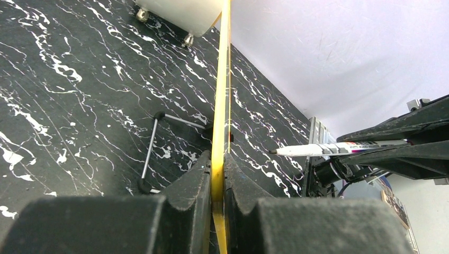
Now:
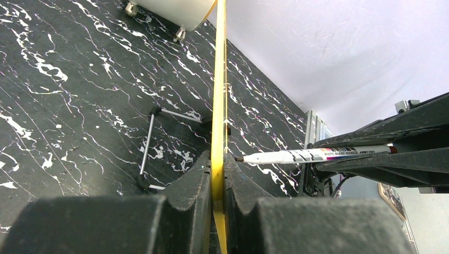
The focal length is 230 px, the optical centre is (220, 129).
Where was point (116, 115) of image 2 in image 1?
[127, 115]
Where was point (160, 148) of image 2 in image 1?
[167, 148]
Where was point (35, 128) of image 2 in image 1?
[51, 125]
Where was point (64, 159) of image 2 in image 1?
[78, 155]
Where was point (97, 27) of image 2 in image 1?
[109, 31]
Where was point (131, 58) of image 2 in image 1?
[141, 61]
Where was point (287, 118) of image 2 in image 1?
[291, 123]
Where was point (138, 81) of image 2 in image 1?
[147, 83]
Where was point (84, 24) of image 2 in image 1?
[98, 28]
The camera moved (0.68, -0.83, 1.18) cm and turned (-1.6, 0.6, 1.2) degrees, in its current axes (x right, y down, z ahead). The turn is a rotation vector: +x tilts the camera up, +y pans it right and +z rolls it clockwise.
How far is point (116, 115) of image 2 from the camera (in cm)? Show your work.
In image 1: (127, 115)
Lens distortion: small
With the camera's turn undone = (127, 115) rotated by (1.6, -0.6, -1.2) degrees = (124, 110)
Parallax in x = 124 − 116 = 8 px, too small to triangulate
Depth by eye ≈ 37.1 cm
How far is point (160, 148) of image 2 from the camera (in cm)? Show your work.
In image 1: (167, 148)
Lens distortion: small
With the camera's turn undone = (167, 148) rotated by (1.6, -0.6, -1.2) degrees = (165, 143)
Parallax in x = 165 − 160 = 5 px, too small to triangulate
Depth by eye ≈ 38.8 cm
